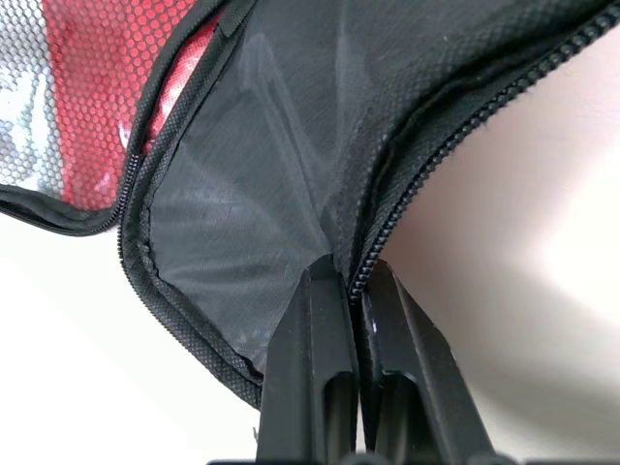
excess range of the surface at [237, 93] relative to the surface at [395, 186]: 6.0 cm
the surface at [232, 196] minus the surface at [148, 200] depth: -2.1 cm
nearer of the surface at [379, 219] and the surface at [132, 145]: The surface at [379, 219]
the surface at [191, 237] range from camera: 13.7 cm
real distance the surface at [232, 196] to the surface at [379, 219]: 6.9 cm
